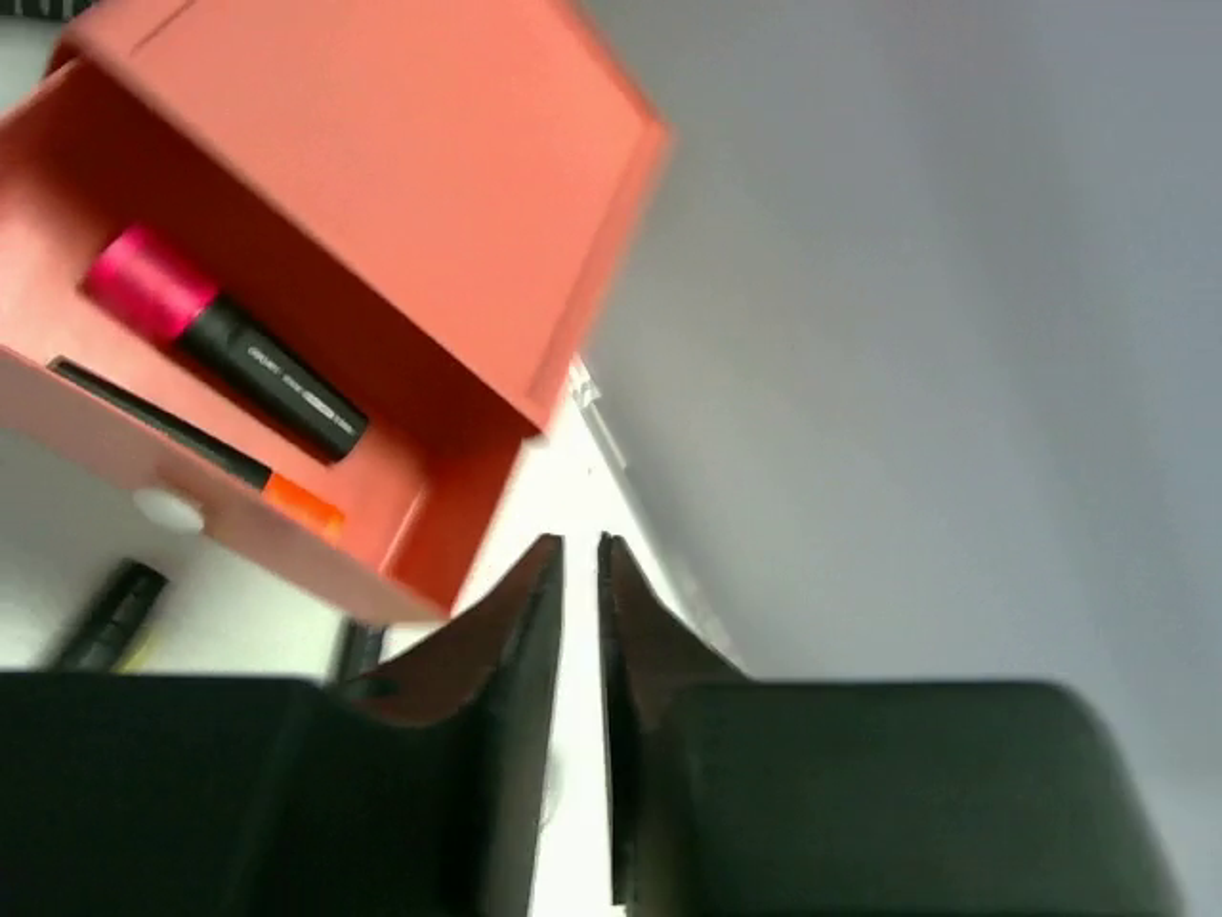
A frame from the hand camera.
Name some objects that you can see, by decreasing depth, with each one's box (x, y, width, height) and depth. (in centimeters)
1. orange drawer box: [0, 0, 666, 621]; 27.5 cm
2. black and orange pen: [48, 357, 296, 184]; 27.2 cm
3. black and pink tube: [84, 225, 283, 233]; 24.6 cm

